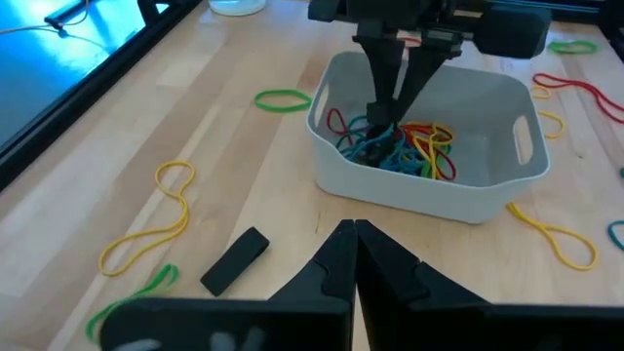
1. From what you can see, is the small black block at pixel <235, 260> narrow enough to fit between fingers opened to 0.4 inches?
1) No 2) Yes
1
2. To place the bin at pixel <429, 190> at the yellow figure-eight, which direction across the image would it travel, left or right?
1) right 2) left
2
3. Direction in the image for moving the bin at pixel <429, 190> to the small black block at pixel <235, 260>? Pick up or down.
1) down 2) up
1
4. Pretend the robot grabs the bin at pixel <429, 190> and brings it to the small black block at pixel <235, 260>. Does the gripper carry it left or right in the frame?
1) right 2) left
2
